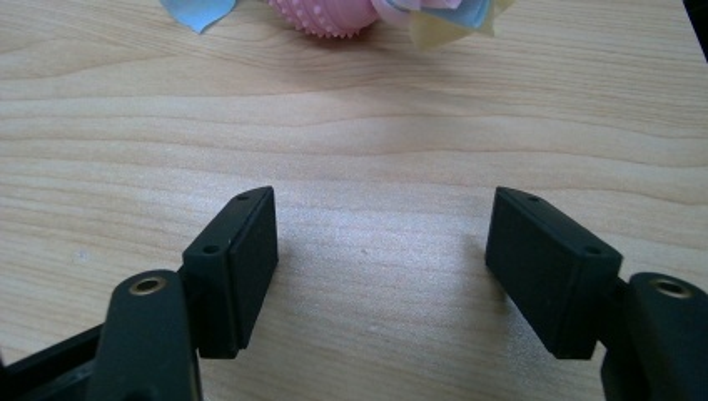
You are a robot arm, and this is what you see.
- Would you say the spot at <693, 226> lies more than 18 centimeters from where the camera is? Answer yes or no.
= no
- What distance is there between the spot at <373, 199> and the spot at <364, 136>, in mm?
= 26
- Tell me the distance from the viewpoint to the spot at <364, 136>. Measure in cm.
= 12.8
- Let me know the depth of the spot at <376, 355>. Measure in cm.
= 9.3
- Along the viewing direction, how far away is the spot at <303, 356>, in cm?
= 9.3
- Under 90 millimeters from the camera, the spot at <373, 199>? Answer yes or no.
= no
